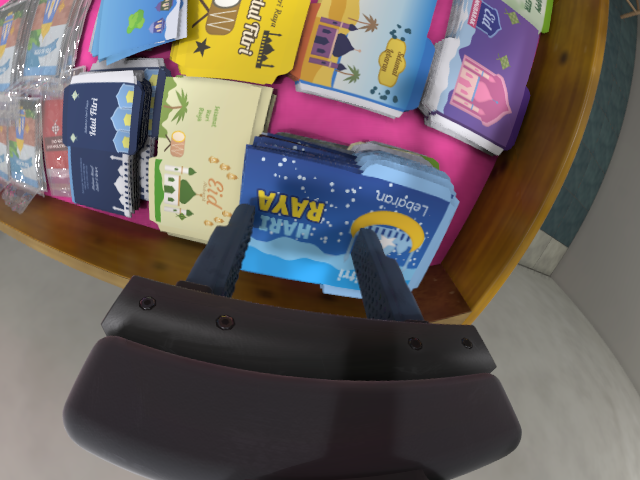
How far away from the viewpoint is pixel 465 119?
6.71 inches

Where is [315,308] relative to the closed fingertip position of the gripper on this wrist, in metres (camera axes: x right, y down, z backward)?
(0.005, 0.062, -0.058)

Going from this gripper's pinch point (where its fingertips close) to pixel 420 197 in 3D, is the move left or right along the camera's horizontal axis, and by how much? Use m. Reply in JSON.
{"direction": "right", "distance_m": 0.073}

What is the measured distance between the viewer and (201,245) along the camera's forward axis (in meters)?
0.23

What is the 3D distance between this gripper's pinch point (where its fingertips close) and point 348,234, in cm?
3.1

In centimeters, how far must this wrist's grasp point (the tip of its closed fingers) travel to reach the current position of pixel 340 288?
6.1

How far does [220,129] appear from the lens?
173 millimetres

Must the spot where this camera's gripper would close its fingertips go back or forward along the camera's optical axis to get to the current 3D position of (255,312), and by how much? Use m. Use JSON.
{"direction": "back", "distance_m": 0.091}

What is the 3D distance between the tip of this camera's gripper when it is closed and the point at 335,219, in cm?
2.2

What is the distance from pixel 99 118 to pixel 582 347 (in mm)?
1546

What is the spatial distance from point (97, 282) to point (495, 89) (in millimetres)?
592

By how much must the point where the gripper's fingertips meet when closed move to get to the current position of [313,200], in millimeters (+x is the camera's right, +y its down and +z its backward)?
(5, -18, -2)

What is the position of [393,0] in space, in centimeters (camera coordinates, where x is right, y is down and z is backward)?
(5.4, -17.5, -12.6)

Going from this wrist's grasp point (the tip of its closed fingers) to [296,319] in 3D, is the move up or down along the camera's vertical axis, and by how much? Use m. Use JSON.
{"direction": "down", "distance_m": 0.025}

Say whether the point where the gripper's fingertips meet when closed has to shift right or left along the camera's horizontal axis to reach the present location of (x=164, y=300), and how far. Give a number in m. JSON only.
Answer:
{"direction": "left", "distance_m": 0.030}

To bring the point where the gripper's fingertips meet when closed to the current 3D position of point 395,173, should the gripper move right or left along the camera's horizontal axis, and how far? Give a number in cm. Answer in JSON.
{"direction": "right", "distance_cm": 5.3}

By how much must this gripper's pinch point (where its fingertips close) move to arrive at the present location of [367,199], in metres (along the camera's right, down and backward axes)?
(0.038, -0.019, -0.003)

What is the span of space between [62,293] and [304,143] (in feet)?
1.50

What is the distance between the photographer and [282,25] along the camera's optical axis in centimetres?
13.3

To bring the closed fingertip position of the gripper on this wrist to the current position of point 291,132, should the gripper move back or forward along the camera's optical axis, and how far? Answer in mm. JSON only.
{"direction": "forward", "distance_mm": 35}
